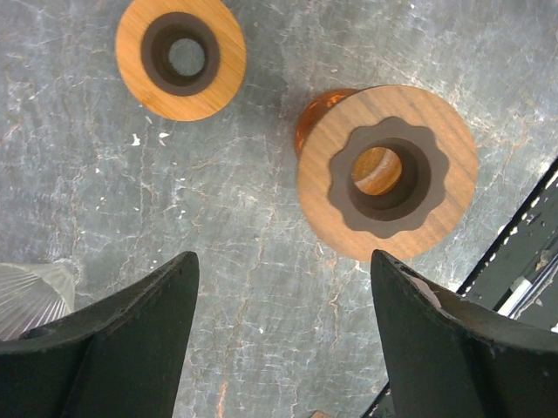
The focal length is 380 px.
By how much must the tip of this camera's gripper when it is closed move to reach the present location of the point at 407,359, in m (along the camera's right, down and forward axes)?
(0.033, 0.022, -0.049)

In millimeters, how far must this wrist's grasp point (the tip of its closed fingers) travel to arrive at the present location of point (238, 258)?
230

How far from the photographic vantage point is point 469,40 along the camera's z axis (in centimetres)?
31.3

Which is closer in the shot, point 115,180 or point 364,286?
point 115,180

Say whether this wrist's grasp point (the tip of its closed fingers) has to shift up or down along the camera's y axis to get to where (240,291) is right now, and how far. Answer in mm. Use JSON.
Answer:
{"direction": "down", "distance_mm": 65}

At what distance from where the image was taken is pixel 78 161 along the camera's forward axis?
341 millimetres

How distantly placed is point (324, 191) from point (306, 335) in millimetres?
247

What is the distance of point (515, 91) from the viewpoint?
1.070ft

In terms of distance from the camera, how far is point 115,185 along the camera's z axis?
349mm

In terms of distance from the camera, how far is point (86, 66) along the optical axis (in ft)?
1.036

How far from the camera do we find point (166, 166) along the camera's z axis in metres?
0.344

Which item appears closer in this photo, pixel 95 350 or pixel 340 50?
pixel 95 350

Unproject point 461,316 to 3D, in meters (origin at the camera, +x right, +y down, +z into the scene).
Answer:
(0.040, 0.023, 0.081)

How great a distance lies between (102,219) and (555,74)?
1.413 feet

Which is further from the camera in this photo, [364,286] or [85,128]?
[364,286]

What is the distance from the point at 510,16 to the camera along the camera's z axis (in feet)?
1.009

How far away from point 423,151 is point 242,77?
0.534 feet

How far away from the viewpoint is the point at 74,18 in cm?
30.4

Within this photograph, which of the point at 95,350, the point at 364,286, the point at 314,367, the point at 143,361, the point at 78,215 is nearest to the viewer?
the point at 95,350

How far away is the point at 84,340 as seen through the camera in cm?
6.8

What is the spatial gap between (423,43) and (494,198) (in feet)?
0.534

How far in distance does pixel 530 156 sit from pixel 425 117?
8.62 inches

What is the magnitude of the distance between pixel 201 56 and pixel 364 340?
1.070 feet

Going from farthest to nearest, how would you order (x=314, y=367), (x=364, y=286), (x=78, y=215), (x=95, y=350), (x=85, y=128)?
(x=314, y=367), (x=364, y=286), (x=78, y=215), (x=85, y=128), (x=95, y=350)

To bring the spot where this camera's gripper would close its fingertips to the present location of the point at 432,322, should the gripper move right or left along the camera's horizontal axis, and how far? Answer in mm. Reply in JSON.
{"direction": "right", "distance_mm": 33}

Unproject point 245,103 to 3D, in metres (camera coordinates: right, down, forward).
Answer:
(-0.029, -0.092, 0.327)

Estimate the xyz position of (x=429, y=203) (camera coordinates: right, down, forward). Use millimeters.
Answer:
(84, -3, 208)
